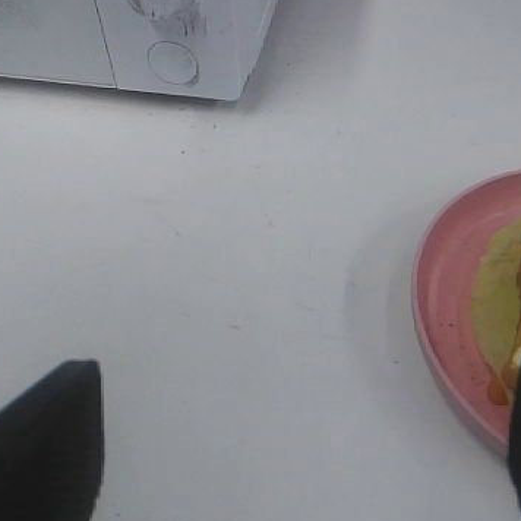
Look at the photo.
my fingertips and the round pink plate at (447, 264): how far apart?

~32.2 centimeters.

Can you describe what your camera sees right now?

I'm looking down at a white surface with a few small specks and marks on it. A pink plate with a yellowish, flat food item is partly visible at the right edge, and the lower corner of a silver-grey appliance with a round button is at the top left. Dark gripper fingers show at the lower left and right edges.

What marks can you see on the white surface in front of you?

Small dark specks and faint scuffs

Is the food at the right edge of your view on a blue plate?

No, the plate is pink.

